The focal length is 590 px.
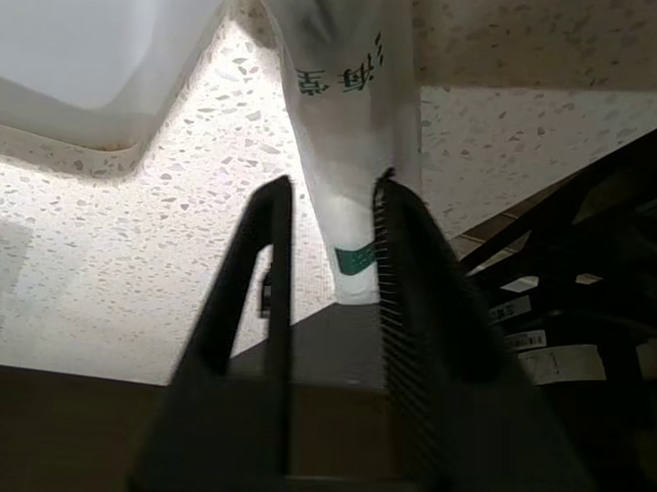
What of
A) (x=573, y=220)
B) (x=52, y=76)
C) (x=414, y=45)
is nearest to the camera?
(x=414, y=45)

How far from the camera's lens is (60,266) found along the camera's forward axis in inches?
10.79

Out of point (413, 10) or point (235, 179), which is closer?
point (413, 10)

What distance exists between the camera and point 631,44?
153 mm

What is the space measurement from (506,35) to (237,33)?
67 millimetres

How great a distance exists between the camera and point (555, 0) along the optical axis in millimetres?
140

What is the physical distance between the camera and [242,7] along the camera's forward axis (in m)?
0.140

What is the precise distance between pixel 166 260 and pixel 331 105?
0.509 feet

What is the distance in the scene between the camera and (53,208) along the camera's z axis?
0.225 meters

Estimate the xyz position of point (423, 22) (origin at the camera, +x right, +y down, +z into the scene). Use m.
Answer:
(0.023, -0.055, 0.144)

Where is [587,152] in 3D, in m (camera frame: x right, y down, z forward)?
(0.084, -0.030, 0.197)

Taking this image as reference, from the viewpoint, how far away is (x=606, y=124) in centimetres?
18.3

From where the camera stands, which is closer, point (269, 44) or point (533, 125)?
point (269, 44)

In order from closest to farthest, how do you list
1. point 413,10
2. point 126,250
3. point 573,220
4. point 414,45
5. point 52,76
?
point 413,10 → point 414,45 → point 52,76 → point 126,250 → point 573,220

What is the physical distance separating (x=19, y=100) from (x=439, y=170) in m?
0.154

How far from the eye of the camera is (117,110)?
0.746 ft

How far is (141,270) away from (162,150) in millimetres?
105

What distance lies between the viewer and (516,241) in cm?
34.4

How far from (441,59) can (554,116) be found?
46 millimetres

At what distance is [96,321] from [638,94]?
0.292 metres

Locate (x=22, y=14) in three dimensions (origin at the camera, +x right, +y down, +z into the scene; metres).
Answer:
(-0.118, -0.090, 0.218)

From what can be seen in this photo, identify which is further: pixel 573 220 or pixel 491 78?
pixel 573 220

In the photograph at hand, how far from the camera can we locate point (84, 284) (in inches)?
11.51
